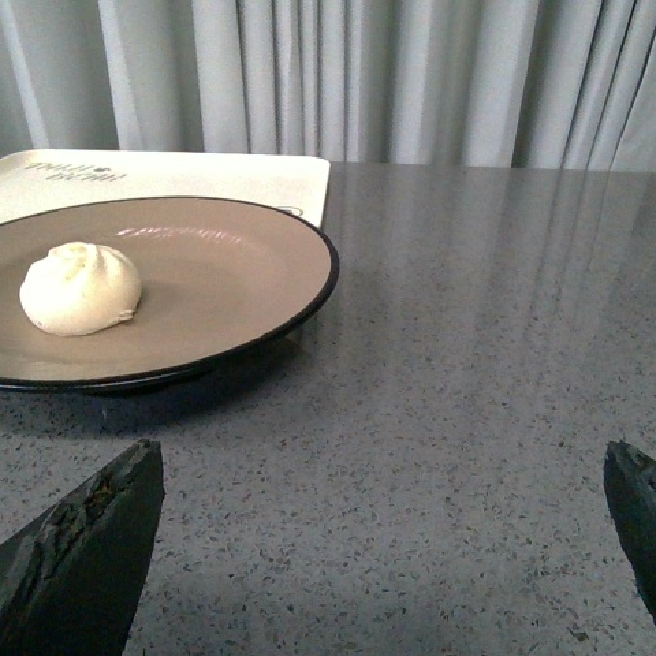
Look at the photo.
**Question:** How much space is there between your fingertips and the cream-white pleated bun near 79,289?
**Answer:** Close to 21.0 centimetres.

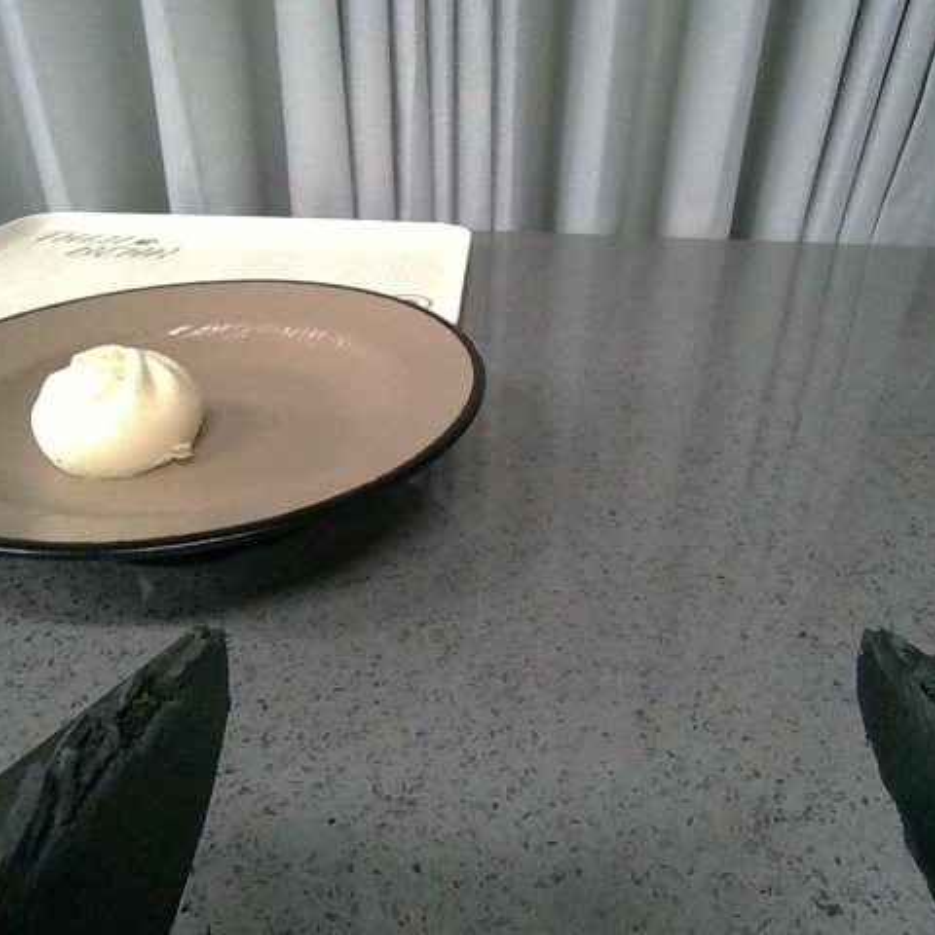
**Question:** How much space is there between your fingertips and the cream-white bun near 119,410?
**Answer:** Close to 20.8 centimetres.

